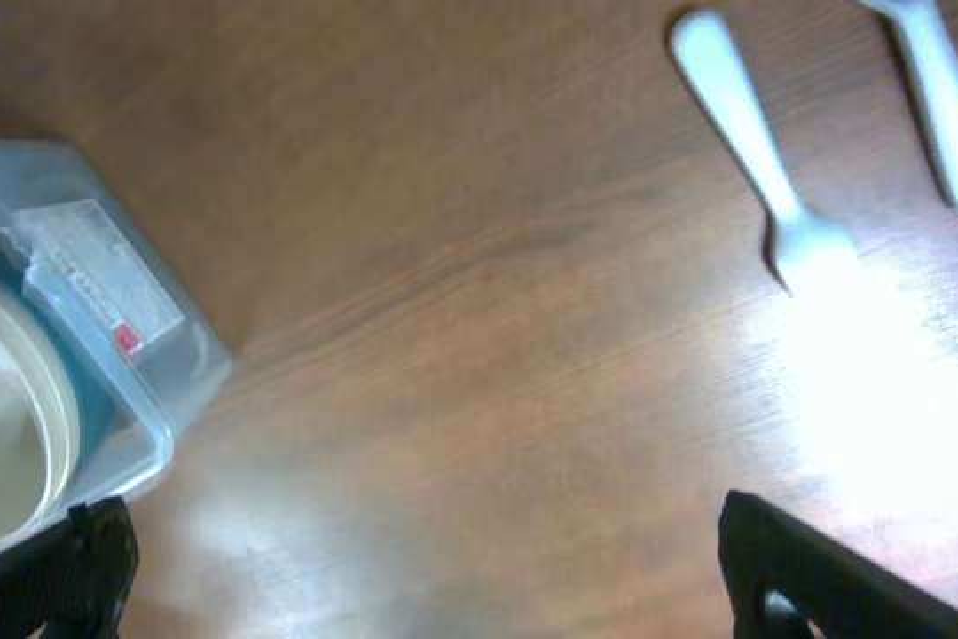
Query: Check: the white handle seen at (706, 54) lies to the left of the end effector?
Result: No
Query: Please tell me how far I should go up or down in the gripper frame to center on the white handle seen at (706, 54). [millimetres] No need to be exact. Tell me briefly.
Result: Looks like 72 millimeters up.
